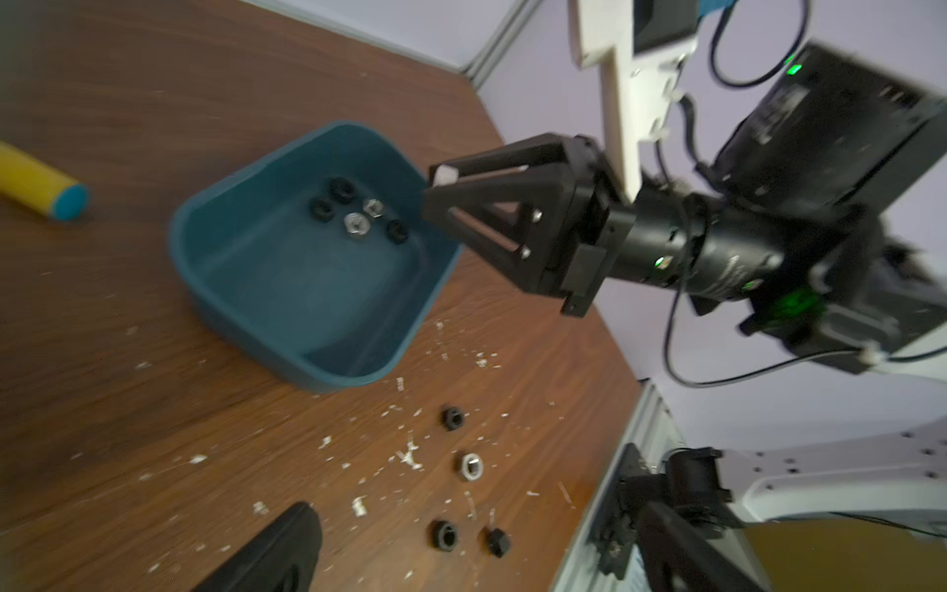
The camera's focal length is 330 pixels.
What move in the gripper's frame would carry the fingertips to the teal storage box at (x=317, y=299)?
0.143 meters left, 0.032 meters down and 0.218 meters forward

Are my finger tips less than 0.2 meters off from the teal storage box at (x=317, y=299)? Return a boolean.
false

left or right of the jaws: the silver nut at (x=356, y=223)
left

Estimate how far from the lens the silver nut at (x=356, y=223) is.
about 0.355 meters

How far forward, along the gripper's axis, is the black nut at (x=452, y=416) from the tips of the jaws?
about 0.205 meters

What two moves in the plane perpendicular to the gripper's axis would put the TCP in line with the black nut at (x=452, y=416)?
0.023 meters left and 0.149 meters down

